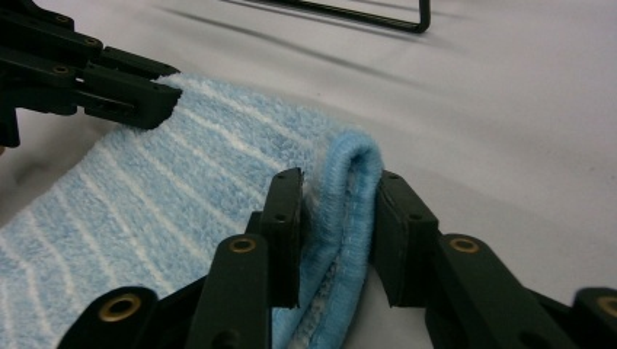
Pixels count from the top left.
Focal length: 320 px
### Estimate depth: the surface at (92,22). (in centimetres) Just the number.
28.0

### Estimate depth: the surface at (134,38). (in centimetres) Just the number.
23.7

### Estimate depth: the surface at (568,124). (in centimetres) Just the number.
10.4

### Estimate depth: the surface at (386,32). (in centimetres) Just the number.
15.0

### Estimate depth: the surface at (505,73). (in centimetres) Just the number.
12.0

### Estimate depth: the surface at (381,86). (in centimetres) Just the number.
13.7

